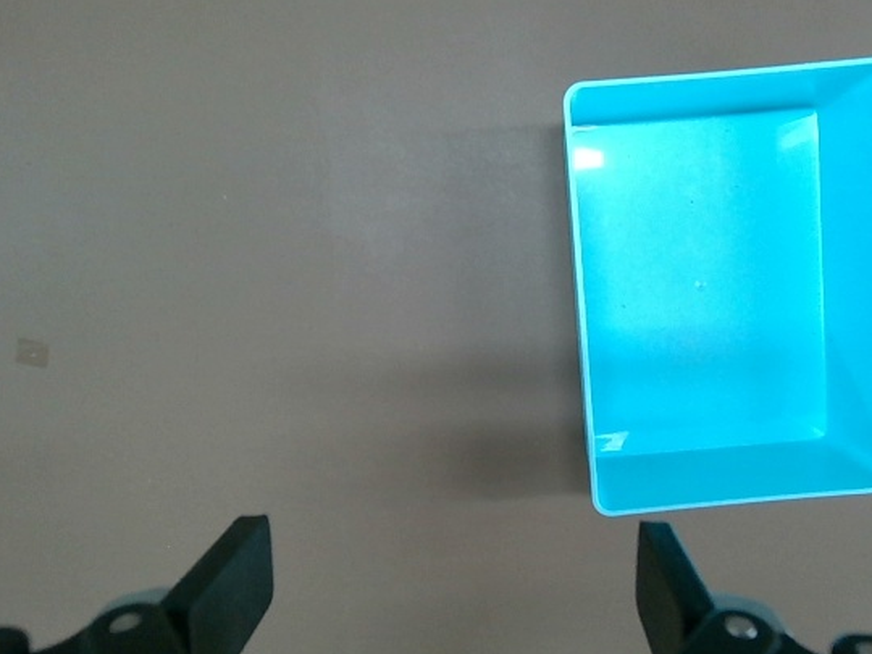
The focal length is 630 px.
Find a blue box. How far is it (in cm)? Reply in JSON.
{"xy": [740, 249], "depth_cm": 55.0}
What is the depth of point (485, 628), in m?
0.584
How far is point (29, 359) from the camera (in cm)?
55.5
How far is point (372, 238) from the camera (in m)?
0.546
